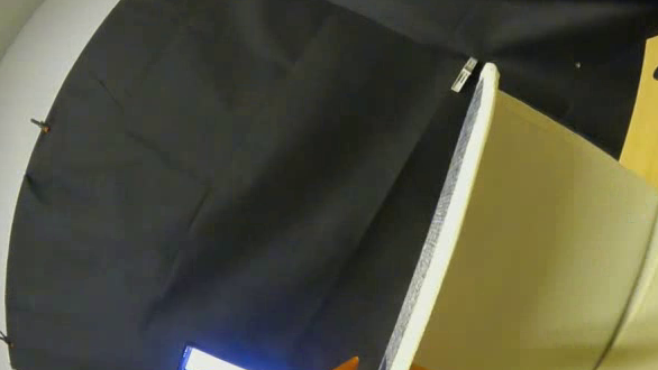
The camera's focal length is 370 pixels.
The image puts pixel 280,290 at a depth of 88.7 cm.
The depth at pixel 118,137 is 95.8 cm.
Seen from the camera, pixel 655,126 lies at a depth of 41.5 cm.
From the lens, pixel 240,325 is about 88.7 cm away.
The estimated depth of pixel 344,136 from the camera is 90.8 cm.
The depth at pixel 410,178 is 88.6 cm.
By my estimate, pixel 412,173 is 88.6 cm from the camera.
